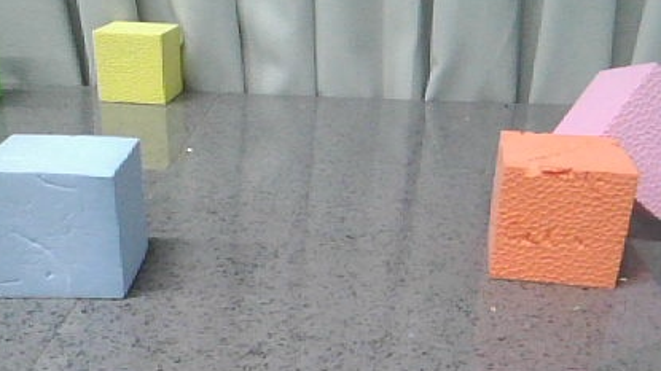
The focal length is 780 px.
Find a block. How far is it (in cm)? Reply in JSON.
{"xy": [61, 217], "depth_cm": 34.0}
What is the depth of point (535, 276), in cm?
38.3
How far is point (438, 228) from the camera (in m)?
0.45
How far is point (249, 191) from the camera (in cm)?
49.4
